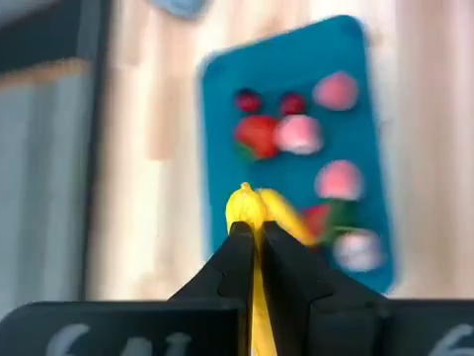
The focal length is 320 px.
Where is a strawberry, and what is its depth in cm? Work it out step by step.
Pixel: (256, 127)
Edges: (255, 115), (257, 158)
Apparent span = √((257 - 255)² + (158 - 115)²) = 43 px
True span ≈ 3.7 cm
Distance from the camera = focal length · true span / apparent span = 320 · 3.7 / 43 = 27.5 cm
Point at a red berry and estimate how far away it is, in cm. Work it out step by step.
Pixel: (247, 98)
Edges: (236, 101), (261, 101)
Apparent span = 261 - 236 = 25 px
True span ≈ 2.2 cm
Distance from the camera = focal length · true span / apparent span = 320 · 2.2 / 25 = 28.2 cm
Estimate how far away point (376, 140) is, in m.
0.26
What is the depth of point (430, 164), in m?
0.24
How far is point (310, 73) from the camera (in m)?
0.27
